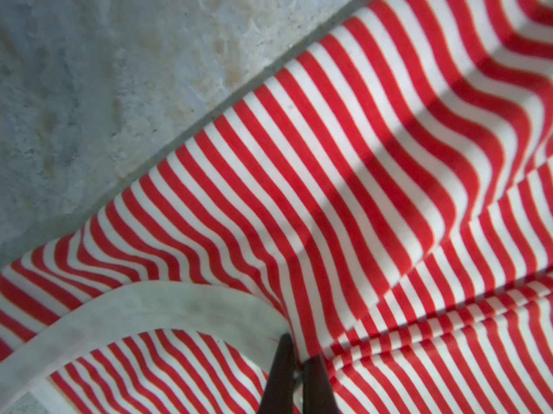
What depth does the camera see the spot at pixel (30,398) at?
Approximately 13.5 centimetres

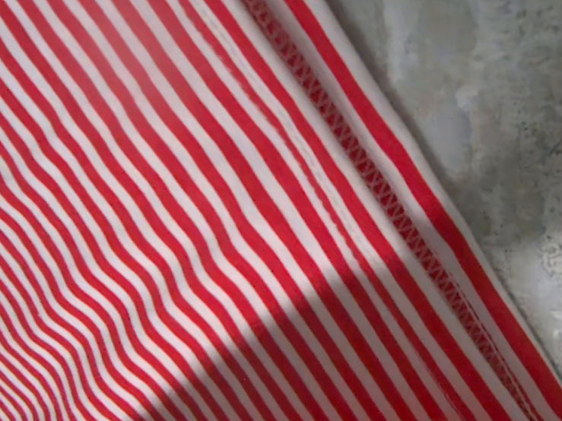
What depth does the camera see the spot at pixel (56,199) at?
Approximately 17.5 centimetres

